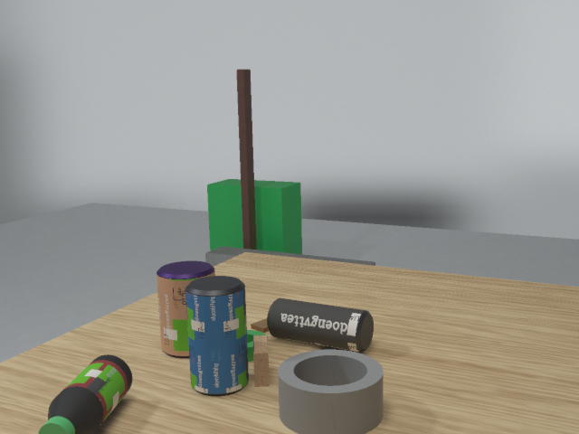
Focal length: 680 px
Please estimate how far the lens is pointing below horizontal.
approx. 11 degrees
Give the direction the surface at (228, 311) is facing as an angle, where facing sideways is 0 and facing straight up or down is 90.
approx. 0 degrees
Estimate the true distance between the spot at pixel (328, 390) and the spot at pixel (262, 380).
approx. 5.4 in
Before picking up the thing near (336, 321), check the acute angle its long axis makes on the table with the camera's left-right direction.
approx. 28 degrees
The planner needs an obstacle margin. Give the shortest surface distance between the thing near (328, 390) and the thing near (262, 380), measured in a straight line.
approx. 1.5 in
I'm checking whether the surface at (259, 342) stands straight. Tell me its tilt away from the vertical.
approx. 89 degrees
